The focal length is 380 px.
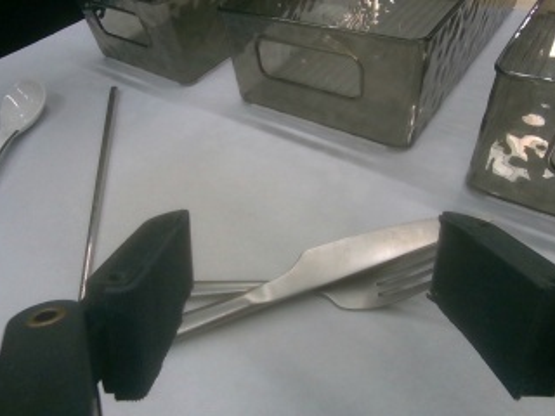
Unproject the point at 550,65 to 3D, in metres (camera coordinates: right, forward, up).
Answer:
(0.221, 0.302, 0.116)

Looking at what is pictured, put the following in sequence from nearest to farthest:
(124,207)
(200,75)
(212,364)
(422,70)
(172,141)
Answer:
(212,364) < (422,70) < (124,207) < (172,141) < (200,75)

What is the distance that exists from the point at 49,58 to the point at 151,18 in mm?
201

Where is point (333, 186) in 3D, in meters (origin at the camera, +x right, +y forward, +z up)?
(0.036, 0.242, 0.014)

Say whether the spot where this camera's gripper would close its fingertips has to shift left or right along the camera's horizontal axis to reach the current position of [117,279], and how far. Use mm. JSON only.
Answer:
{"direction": "left", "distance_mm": 38}

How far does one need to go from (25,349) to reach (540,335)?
8.6 centimetres

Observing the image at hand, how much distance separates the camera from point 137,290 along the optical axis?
2.63 inches

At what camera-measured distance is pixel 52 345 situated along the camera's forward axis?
5.7 centimetres

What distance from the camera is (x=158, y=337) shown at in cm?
7.6

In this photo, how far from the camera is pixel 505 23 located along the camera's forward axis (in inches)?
13.77

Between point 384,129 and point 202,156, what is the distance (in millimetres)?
131

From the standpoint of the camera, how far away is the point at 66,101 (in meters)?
0.363

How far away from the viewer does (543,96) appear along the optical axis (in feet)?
0.539

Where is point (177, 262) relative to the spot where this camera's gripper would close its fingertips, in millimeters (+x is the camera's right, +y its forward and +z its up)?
(-32, -25, -6)

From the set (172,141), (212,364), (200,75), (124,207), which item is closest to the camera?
(212,364)

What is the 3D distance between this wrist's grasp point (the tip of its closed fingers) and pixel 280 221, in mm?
117

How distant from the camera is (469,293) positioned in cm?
8.6

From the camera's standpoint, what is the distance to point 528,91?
6.58 inches

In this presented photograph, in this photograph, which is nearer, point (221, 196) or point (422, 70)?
point (422, 70)

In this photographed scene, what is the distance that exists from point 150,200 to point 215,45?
0.176m

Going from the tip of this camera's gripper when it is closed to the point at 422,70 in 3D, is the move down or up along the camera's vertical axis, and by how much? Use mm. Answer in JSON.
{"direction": "up", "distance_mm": 84}

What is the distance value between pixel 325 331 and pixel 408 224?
0.257ft

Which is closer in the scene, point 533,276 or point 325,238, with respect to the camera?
point 533,276

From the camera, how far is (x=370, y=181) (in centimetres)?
24.1

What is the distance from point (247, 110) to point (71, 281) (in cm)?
18.2

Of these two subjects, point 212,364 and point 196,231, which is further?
point 196,231

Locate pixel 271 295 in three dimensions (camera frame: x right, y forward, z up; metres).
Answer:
(-0.003, 0.191, -0.044)
